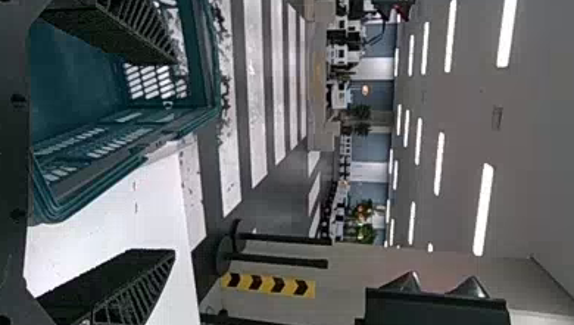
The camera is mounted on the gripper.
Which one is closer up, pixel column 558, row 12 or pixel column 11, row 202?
pixel column 11, row 202
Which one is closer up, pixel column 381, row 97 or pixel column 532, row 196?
pixel column 532, row 196
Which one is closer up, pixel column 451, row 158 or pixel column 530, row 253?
pixel column 530, row 253
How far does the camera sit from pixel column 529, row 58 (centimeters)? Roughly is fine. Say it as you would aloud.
three hundred one centimetres
